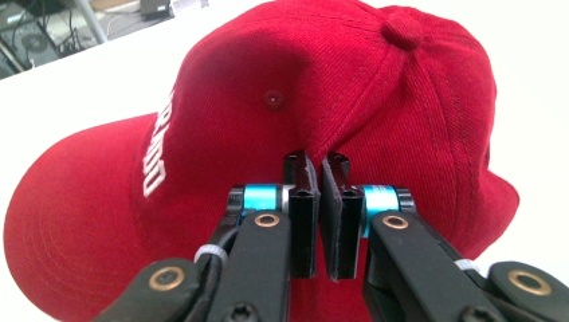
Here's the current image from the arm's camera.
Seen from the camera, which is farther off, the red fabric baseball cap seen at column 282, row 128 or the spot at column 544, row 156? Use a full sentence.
Between the red fabric baseball cap seen at column 282, row 128 and the spot at column 544, row 156, the greater distance from the camera belongs to the spot at column 544, row 156.
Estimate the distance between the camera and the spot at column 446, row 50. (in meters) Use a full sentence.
From the lens, the spot at column 446, row 50 is about 0.102 m away.
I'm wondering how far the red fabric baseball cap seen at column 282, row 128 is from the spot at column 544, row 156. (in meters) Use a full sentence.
From the spot at column 544, row 156 to the red fabric baseball cap seen at column 282, row 128 it is 0.205 m.
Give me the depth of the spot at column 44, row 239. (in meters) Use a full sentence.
The distance between the lens and the spot at column 44, row 239 is 0.133 m.
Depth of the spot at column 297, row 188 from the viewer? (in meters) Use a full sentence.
Relative to the camera, the spot at column 297, row 188 sits at a depth of 0.083 m.
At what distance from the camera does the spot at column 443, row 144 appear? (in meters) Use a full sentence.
The distance from the camera to the spot at column 443, row 144 is 0.097 m.
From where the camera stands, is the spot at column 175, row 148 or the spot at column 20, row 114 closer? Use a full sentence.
Depth-wise, of the spot at column 175, row 148 and the spot at column 20, row 114, the nearer is the spot at column 175, row 148.
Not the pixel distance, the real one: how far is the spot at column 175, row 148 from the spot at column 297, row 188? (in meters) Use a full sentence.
distance from the spot at column 175, row 148 to the spot at column 297, row 188 is roughly 0.058 m
